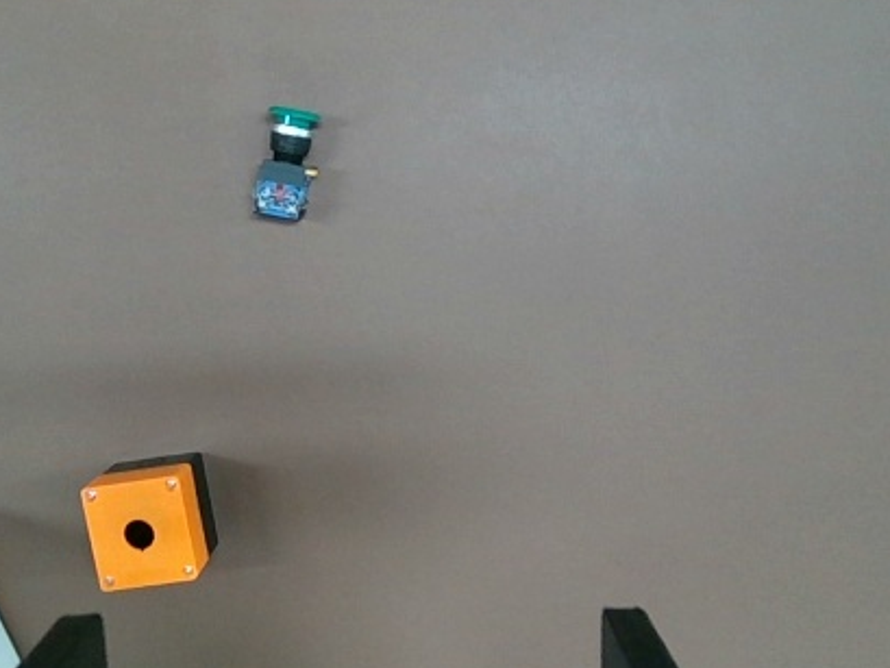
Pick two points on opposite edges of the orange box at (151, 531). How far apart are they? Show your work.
Actual span ≈ 8.9 cm
Opposite edges: (139, 462), (161, 584)
Span in the image = √((161 − 139)² + (584 − 462)²) = 124 px
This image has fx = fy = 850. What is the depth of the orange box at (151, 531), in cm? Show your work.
Distance from the camera = focal length × actual span ÷ span in the image = 850 × 8.9 ÷ 124 = 61.0 cm
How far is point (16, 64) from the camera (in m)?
0.619
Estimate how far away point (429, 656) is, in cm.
67.3
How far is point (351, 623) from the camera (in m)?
0.671
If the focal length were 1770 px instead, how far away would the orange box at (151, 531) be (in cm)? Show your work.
Distance from the camera = focal length × actual span ÷ span in the image = 1770 × 8.9 ÷ 124 = 127.0 cm
